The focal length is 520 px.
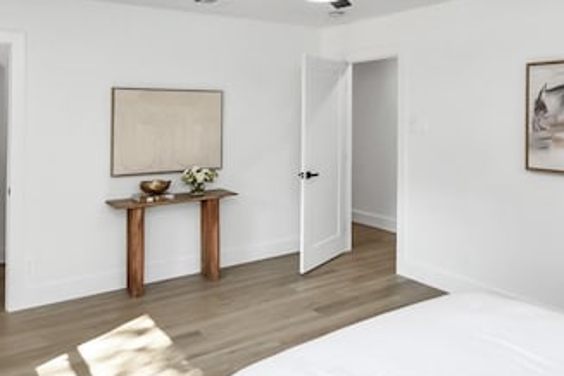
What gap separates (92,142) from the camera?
4.49 metres

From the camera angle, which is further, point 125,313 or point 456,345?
point 125,313

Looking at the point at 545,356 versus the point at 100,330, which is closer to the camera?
the point at 545,356

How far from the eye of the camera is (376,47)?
4.92 metres

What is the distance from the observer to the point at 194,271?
511cm

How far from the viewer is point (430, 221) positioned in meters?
4.57

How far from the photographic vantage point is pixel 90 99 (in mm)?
4437

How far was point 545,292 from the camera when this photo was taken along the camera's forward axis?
373cm

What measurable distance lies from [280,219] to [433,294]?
1.83m

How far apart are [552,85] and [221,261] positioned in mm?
3363

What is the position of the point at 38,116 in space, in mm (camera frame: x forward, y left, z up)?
(4247, 1912, 586)

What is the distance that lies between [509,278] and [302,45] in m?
3.06

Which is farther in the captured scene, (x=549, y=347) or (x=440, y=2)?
(x=440, y=2)

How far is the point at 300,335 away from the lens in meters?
3.71

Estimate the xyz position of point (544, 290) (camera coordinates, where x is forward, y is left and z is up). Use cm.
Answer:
(374, -187, -72)

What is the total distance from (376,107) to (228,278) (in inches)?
123

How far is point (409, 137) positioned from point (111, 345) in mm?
2884

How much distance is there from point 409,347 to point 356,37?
3835 millimetres

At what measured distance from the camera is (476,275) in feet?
13.8

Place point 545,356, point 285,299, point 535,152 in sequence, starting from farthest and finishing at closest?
1. point 285,299
2. point 535,152
3. point 545,356

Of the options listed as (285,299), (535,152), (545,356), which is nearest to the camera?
(545,356)

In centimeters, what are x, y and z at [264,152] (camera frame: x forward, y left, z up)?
(542, 17, 38)

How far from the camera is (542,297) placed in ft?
12.3
